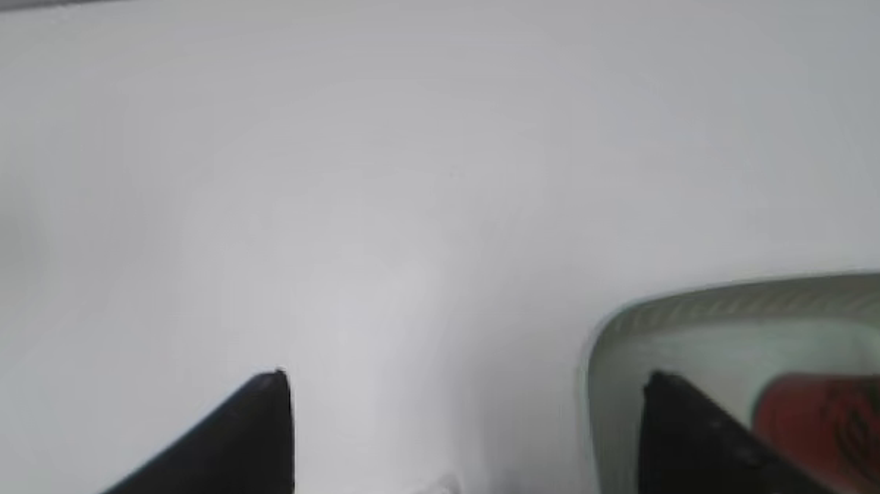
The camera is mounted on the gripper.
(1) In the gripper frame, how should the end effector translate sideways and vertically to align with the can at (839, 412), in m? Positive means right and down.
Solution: [+0.170, +0.116]
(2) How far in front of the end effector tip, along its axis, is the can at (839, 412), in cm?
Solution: 17.9
